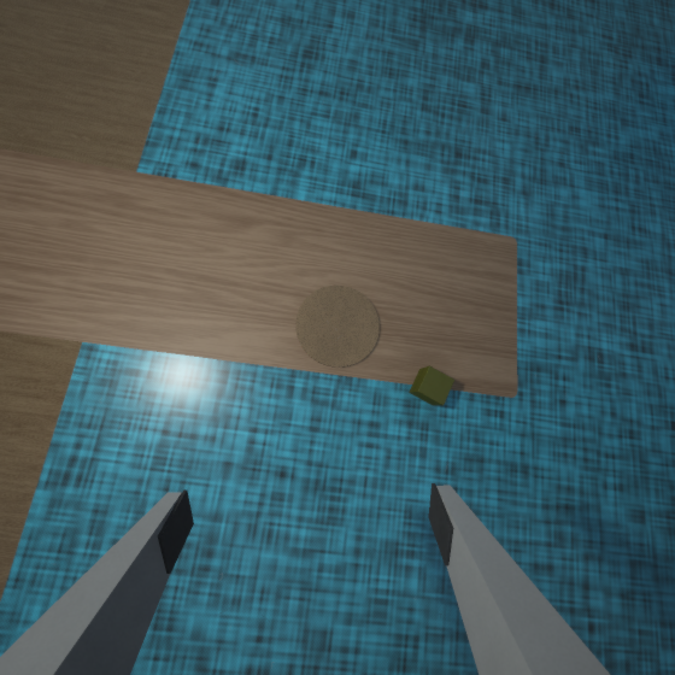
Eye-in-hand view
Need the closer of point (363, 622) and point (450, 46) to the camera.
point (363, 622)
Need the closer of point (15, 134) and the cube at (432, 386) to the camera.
cube at (432, 386)
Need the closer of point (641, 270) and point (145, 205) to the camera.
point (145, 205)
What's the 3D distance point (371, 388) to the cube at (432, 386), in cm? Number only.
6.7
